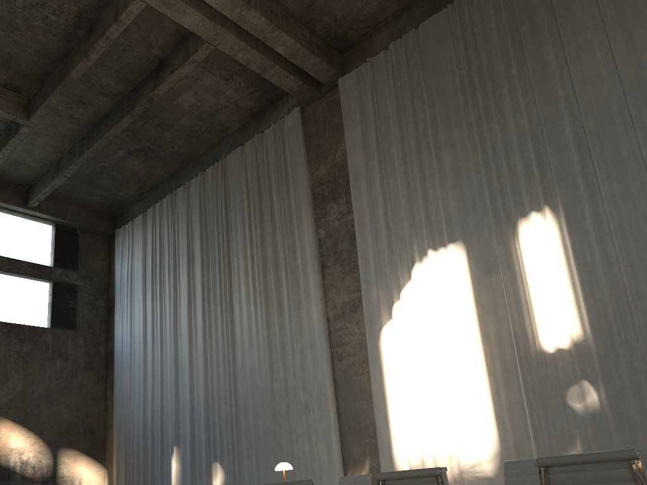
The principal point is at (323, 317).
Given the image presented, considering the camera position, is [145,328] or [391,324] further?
[145,328]

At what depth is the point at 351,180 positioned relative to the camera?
414 inches

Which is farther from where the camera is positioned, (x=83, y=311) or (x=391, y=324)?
(x=83, y=311)

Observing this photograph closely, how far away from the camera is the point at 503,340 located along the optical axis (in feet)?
26.4

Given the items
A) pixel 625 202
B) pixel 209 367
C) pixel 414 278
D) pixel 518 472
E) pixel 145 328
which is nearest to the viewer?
pixel 518 472

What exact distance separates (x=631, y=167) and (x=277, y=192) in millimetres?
6907

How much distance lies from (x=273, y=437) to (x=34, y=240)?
36133mm

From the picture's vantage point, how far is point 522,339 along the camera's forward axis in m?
7.91

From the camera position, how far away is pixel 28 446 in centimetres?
1392

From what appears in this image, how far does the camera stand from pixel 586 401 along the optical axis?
7151 mm

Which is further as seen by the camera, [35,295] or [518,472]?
[35,295]

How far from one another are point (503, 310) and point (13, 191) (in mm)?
13334

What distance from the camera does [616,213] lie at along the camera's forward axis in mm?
7263

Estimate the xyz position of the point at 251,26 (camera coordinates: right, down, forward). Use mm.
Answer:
(-1284, -5164, 9858)

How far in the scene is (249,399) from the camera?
37.8 ft

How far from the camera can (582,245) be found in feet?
24.6

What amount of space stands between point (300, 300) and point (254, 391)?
2144mm

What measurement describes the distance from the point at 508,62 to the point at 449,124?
1244 mm

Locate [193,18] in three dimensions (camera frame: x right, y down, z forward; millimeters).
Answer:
(-2249, -5155, 9572)

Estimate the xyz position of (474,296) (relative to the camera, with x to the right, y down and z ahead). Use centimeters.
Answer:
(230, -32, 845)

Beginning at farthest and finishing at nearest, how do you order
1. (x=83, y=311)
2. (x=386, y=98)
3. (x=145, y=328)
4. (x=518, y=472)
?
(x=83, y=311) → (x=145, y=328) → (x=386, y=98) → (x=518, y=472)

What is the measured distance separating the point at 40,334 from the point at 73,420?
8.14ft

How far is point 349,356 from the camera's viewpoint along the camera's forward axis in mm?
10128
